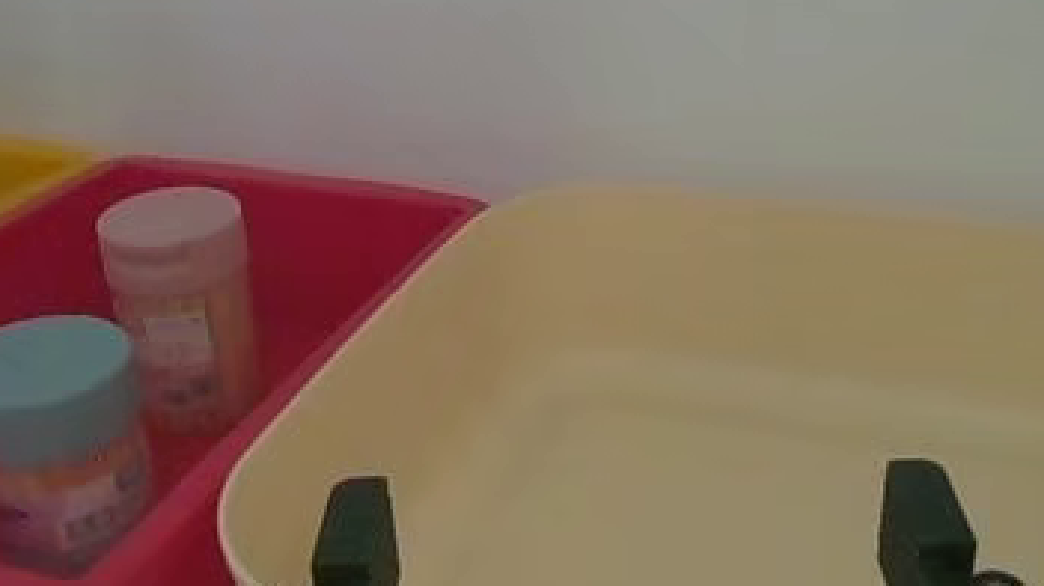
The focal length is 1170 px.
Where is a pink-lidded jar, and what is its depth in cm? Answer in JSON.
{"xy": [174, 245], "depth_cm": 39.5}
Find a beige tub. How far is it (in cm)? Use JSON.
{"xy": [635, 403], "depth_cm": 45.1}
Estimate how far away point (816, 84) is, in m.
0.44
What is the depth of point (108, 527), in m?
0.33
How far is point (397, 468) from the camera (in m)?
0.37
